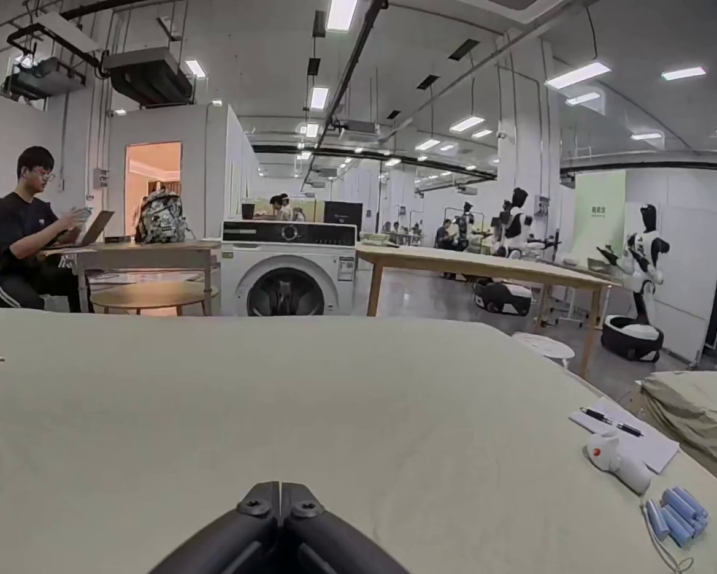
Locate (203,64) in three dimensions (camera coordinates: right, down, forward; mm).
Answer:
(-3362, -5563, 6857)

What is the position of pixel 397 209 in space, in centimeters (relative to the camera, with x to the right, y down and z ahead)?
(94.2, -181.8, 815.9)

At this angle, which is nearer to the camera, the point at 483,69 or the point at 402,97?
the point at 483,69

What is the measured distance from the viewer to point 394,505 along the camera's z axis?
32.8 centimetres

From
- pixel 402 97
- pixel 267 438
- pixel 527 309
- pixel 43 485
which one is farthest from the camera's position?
pixel 402 97

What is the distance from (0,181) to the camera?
309.4 centimetres

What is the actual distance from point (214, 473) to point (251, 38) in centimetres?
849.8

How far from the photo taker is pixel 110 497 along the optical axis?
0.25 metres

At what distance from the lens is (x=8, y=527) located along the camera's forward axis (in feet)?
0.50

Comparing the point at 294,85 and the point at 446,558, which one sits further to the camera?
the point at 294,85

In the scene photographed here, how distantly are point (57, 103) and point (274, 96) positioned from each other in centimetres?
503.8

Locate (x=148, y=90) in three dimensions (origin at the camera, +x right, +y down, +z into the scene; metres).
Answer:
(-3.198, -3.419, 4.495)

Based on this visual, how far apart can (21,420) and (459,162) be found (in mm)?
9131

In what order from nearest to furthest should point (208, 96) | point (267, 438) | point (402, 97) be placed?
point (267, 438)
point (208, 96)
point (402, 97)

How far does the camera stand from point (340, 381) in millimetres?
621

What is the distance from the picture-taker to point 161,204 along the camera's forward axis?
153.5 cm

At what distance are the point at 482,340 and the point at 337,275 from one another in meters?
0.75

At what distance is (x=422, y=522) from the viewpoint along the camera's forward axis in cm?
30.7

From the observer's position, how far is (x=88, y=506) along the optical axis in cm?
22.6

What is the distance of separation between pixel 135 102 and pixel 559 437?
7.71m

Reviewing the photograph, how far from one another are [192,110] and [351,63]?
2976 millimetres

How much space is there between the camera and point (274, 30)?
6123 millimetres

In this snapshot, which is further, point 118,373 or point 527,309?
point 527,309
